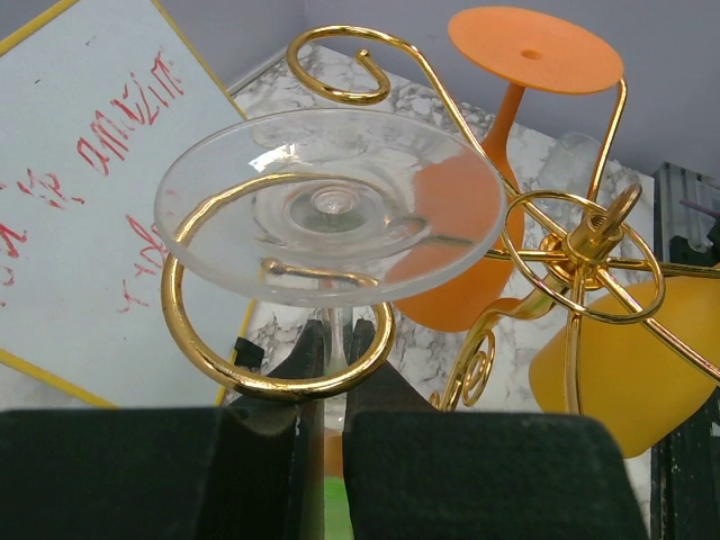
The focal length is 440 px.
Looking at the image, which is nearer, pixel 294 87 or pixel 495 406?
pixel 495 406

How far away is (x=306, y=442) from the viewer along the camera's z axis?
0.230 feet

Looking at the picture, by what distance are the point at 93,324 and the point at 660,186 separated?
2.850ft

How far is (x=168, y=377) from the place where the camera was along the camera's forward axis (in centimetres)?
35.0

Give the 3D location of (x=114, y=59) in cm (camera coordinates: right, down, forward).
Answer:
(-20.9, -18.2, 36.5)

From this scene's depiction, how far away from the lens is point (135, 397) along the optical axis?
32.2cm

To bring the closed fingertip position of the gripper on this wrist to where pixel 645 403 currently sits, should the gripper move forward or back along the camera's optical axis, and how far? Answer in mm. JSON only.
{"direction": "forward", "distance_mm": 93}

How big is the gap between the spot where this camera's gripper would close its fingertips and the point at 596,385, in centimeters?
18.4

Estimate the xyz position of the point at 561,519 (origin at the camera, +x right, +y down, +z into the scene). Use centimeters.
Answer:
(1.3, 1.6, 2.9)

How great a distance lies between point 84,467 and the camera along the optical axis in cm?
3.1

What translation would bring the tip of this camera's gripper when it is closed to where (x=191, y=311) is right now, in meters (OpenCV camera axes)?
(-0.143, 0.012, 0.233)

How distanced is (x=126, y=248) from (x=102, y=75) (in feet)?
0.47

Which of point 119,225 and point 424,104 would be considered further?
point 424,104

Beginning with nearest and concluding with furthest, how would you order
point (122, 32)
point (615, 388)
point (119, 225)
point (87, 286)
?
1. point (615, 388)
2. point (87, 286)
3. point (119, 225)
4. point (122, 32)

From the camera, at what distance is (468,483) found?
30 millimetres

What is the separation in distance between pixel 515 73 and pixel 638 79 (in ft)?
2.41

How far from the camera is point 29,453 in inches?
1.25

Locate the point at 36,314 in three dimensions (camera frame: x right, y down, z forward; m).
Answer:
(-0.207, 0.025, 0.275)

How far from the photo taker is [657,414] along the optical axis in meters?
0.24

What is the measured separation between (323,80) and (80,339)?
653 millimetres

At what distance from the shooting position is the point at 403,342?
48.6 cm

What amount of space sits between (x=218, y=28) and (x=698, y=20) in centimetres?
71.9

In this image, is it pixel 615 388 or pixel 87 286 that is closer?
pixel 615 388

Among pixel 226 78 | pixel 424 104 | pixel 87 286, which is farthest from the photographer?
pixel 424 104

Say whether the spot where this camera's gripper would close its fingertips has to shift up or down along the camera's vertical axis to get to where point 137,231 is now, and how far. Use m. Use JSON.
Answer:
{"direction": "up", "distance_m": 0.055}

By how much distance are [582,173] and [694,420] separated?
32.9 cm

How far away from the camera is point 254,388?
0.09 m
